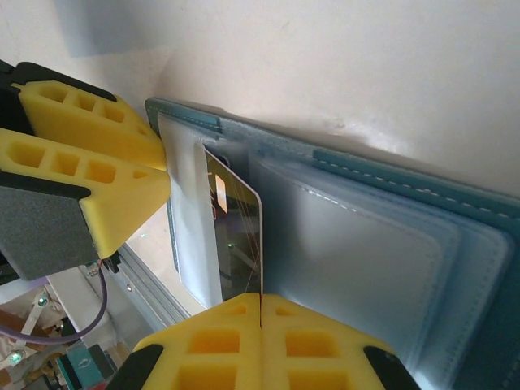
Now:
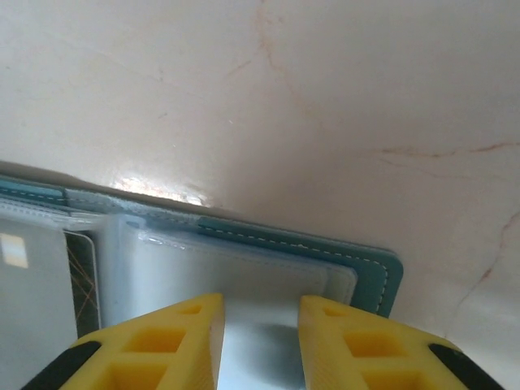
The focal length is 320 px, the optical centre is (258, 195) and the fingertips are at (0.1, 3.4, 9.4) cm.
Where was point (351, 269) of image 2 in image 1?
[502, 233]
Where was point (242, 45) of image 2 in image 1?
out of view
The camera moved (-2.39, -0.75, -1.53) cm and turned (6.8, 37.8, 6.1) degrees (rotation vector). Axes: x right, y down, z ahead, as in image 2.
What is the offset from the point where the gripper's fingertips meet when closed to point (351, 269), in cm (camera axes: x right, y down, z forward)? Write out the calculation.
Match in image 1: (502, 233)
Lens distortion: small
With the camera's turn undone = (502, 233) rotated by (-6.8, -37.8, -6.1) degrees = (261, 250)
Disparity in x = 261 - 351 = -90 px
Pixels from centre = 261 - 258 = 3 px
Depth = (focal length * move right - pixels from centre * move ahead) / disparity = (320 * (-2.39) - 3 * (-1.53)) / (-90) = (-764.8 - (-4.59)) / (-90) = -760.21 / (-90) = 8.4 cm
Right of the camera = (x - centre x) * depth / focal length = (351 - 258) * 8.4 / 320 = 2.4 cm
Down from the camera = (y - centre y) * depth / focal length = (269 - 195) * 8.4 / 320 = 1.9 cm
From the fingertips = (right, down, depth) - fingertips = (2.4, 1.9, 8.4) - (0.1, 3.4, 9.4) = (2.3, -1.5, -1.0) cm
Would the fingertips close on that exact spot? maybe
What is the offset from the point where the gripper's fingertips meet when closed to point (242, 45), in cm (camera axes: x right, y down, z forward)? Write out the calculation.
Match in image 1: out of view, so can't triangulate
Estimated depth ≈ 7.5 cm
Right of the camera = (x - centre x) * depth / focal length = (242 - 258) * 7.5 / 320 = -0.4 cm
Down from the camera = (y - centre y) * depth / focal length = (45 - 195) * 7.5 / 320 = -3.5 cm
From the fingertips = (right, down, depth) - fingertips = (-0.4, -3.5, 7.5) - (0.1, 3.4, 9.4) = (-0.5, -6.9, -1.9) cm
Would the fingertips close on that exact spot? no
